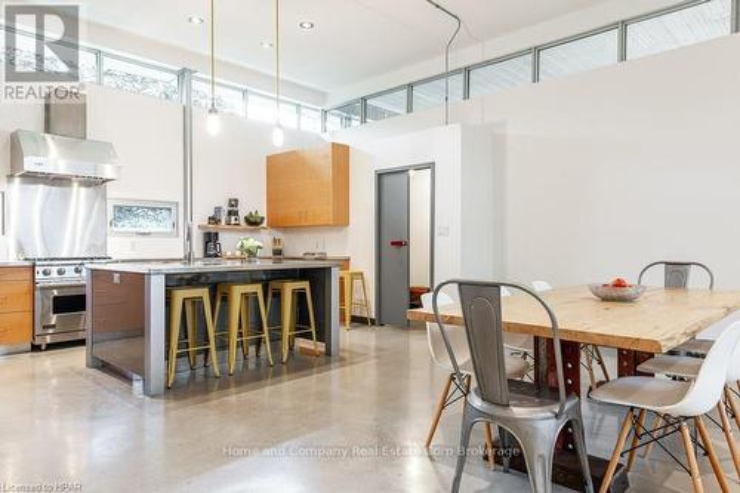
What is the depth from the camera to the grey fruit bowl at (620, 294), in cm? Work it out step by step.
Opposite edges: (590, 290), (644, 291)
Physical size parallel to the image plane ~ 29.6 cm
Size in pixels = sqrt((644 - 590)**2 + (291 - 290)**2) = 54 px
Focal length ~ 500 px
Distance = focal length * physical size / size in pixels = 500 * 29.6 / 54 = 274.1 cm
